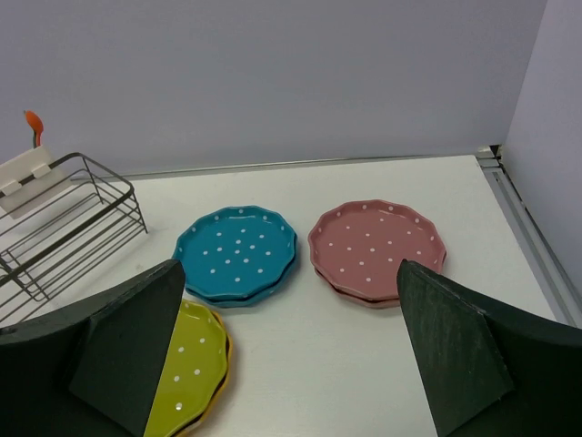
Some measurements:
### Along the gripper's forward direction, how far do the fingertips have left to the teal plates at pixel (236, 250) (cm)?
25.5 centimeters.

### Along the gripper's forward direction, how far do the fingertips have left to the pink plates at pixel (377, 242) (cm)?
24.7 centimeters.

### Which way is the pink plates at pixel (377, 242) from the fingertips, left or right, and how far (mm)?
Right 135 millimeters.

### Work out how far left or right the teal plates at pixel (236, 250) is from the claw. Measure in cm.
Left 8.4 centimeters.

